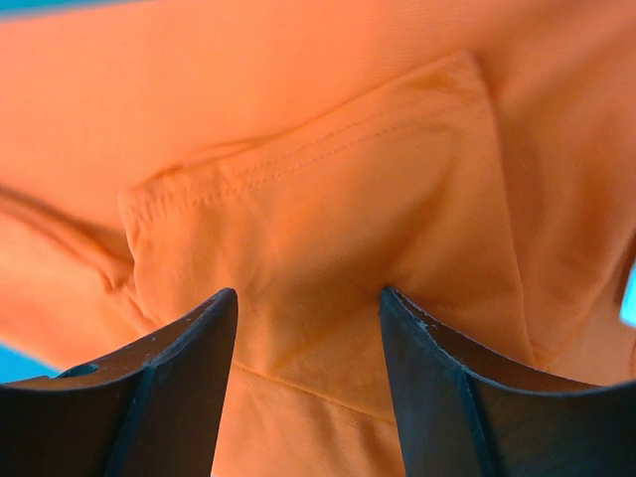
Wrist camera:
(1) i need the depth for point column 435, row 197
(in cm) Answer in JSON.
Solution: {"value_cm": 13.4}
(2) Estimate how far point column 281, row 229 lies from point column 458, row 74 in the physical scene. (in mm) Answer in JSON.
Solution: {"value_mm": 82}
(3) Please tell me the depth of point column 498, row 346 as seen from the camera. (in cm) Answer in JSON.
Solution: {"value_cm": 13.5}
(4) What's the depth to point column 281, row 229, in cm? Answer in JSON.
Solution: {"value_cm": 15.3}
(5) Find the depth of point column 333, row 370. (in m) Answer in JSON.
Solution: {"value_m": 0.156}
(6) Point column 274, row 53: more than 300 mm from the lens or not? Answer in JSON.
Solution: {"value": false}
